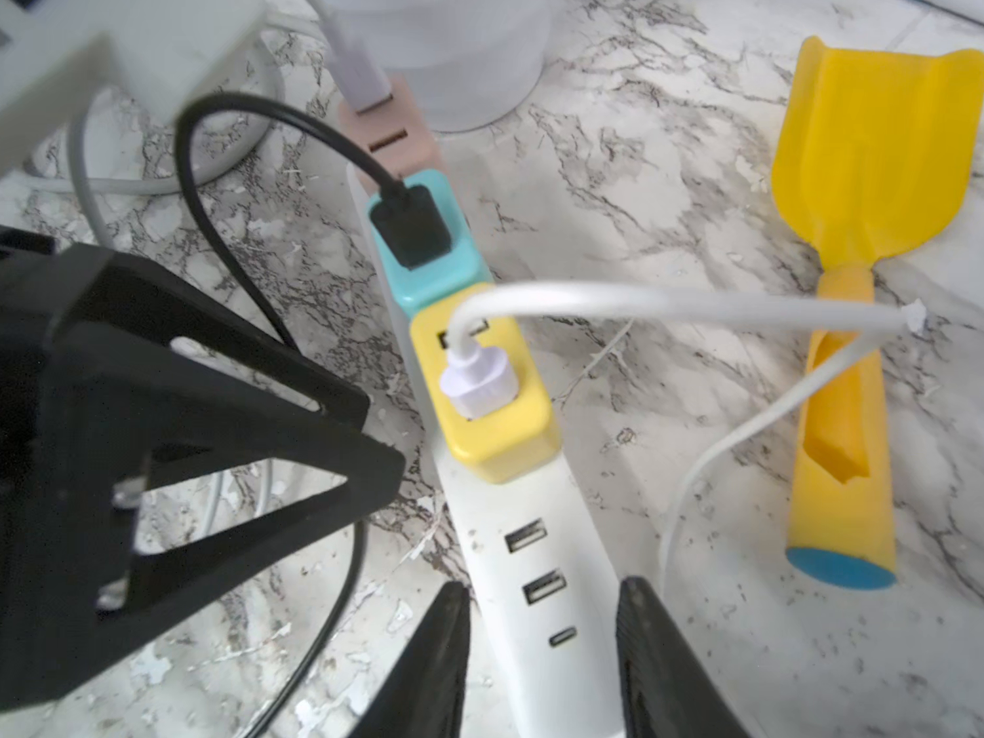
> A rangefinder aimed at the yellow charger at (498, 435) accidentally measured the yellow shovel at (866, 171) instead. Is the resulting reading for the yellow charger at (498, 435) too high or too low?
Too high
> Hit the yellow shovel at (866, 171) sideways toward the farthest side edge of the frame. Which way is that, left or right?
Left
> Is the yellow shovel at (866, 171) lost if only the left half of the frame is kept?
Yes
> A guess about which side of the teal charger at (403, 287) the power strip at (573, 532) is on turned out incorrect. Which side was guessed, left or right?
Left
> Suppose the white plug at (478, 381) and the yellow shovel at (866, 171) were shifted, keeping their distances from the camera, so it looked straight through both. Which would be in front, the yellow shovel at (866, 171) or the white plug at (478, 381)?
The white plug
